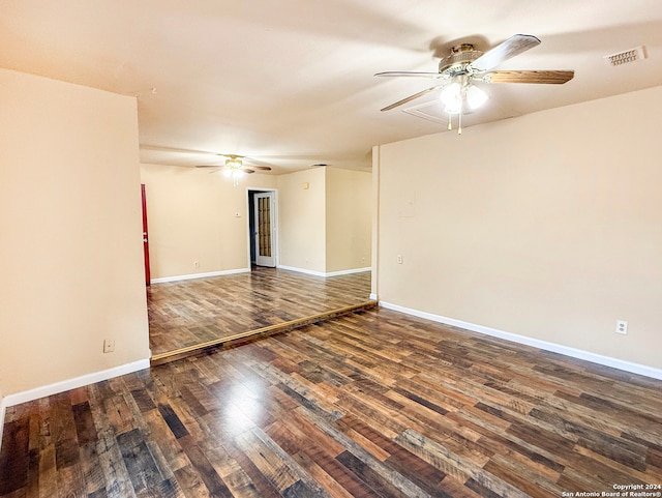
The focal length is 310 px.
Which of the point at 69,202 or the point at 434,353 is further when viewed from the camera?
the point at 434,353

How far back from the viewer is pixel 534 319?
349cm

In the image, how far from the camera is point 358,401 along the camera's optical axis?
2.46m

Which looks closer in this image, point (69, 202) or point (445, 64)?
point (445, 64)

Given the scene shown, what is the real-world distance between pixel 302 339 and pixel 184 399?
150 centimetres

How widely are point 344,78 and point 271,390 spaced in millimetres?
2579

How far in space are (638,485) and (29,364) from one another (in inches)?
162

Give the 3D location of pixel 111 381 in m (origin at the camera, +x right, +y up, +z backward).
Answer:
(-1.93, -1.17, -2.76)

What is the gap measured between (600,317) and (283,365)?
10.3 ft

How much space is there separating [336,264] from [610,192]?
200 inches

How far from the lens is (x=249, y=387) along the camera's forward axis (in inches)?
105

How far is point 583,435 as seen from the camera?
6.77ft

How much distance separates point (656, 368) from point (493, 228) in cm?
188

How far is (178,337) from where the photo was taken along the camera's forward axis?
142 inches

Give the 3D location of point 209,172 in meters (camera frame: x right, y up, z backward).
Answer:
(-2.70, 1.70, -6.97)

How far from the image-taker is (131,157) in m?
2.82

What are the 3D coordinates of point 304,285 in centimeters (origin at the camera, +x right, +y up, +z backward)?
(-53, -72, -627)

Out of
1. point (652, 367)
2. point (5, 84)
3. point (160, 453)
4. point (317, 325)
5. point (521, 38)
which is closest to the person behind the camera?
point (521, 38)

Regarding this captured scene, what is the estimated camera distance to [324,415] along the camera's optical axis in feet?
7.49

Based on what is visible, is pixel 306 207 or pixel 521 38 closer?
pixel 521 38

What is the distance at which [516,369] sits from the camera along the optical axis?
2.98 meters

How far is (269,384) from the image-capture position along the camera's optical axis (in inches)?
107

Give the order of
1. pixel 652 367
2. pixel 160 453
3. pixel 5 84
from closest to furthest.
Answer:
pixel 160 453
pixel 5 84
pixel 652 367
